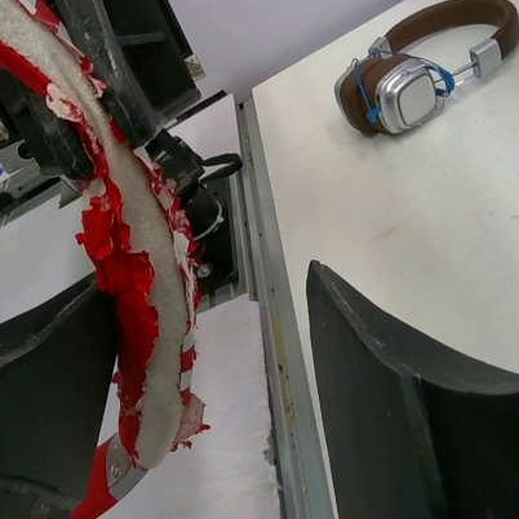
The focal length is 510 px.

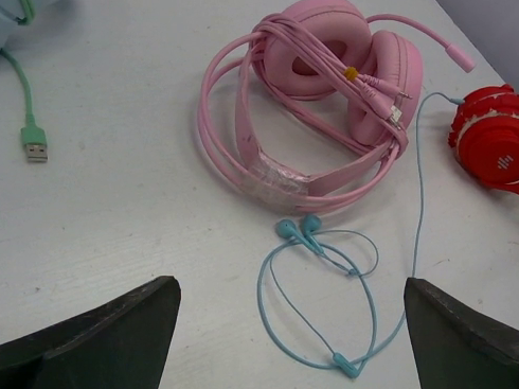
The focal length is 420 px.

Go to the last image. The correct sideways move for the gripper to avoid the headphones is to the left.
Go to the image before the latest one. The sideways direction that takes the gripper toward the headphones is right.
